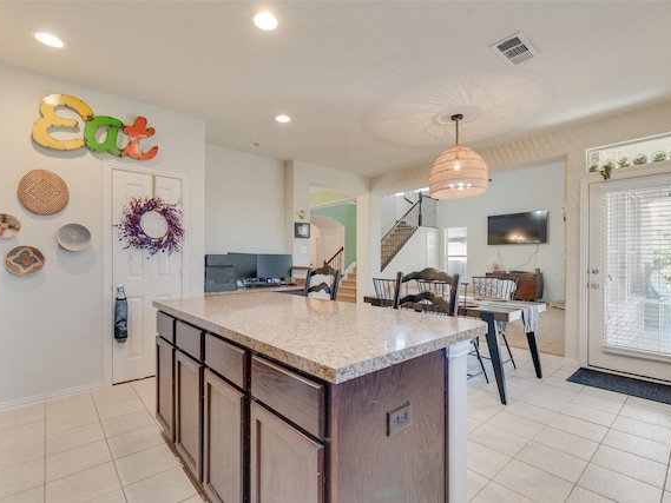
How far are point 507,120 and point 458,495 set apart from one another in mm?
3578

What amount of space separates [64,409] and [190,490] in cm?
164

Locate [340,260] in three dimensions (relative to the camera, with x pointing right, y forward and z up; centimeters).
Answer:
(11, 916, -26)

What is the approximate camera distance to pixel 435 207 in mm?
10476

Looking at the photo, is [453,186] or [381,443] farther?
[453,186]

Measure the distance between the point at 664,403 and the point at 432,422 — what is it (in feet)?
9.52

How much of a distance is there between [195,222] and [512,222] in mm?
7992

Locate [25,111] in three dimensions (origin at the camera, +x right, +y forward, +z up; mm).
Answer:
(-2514, 2654, 1136)

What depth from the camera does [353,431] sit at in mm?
1016

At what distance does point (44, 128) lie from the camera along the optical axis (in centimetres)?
269

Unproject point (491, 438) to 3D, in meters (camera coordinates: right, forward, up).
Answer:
(1.04, 2.30, -1.26)

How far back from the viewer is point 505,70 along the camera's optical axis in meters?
2.72

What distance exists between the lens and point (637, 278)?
3483 mm

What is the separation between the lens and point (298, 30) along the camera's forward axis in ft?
7.34

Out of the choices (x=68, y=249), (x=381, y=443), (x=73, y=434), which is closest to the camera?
(x=381, y=443)

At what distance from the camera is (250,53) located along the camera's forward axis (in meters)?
2.49

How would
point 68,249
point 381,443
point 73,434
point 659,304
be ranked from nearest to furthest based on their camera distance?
point 381,443 < point 73,434 < point 68,249 < point 659,304

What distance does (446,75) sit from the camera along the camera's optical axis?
2.81m

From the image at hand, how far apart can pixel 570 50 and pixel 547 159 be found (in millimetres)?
1916

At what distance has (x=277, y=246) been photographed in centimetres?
520

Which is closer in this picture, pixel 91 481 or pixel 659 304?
pixel 91 481

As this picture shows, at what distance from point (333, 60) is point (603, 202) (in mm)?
3196

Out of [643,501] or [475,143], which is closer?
[643,501]
